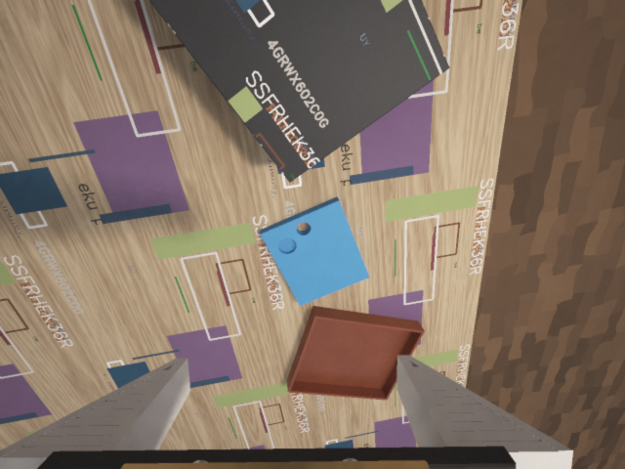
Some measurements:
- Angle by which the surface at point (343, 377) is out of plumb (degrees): 90°
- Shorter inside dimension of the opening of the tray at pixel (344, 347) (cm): 11.7 cm
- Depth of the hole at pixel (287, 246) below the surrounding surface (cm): 0.5 cm
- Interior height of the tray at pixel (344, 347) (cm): 1.5 cm
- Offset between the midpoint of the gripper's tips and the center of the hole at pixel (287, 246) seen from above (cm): 5.3 cm
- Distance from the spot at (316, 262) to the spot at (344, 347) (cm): 13.7 cm
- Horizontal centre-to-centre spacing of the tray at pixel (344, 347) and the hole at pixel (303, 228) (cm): 19.2 cm
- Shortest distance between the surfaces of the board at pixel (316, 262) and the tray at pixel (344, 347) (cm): 1.4 cm
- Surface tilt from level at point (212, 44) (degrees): 0°
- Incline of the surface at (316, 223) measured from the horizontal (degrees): 0°
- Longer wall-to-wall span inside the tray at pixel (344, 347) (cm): 13.2 cm
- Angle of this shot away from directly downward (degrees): 28°
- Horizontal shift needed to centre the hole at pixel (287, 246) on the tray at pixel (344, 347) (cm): 18.1 cm
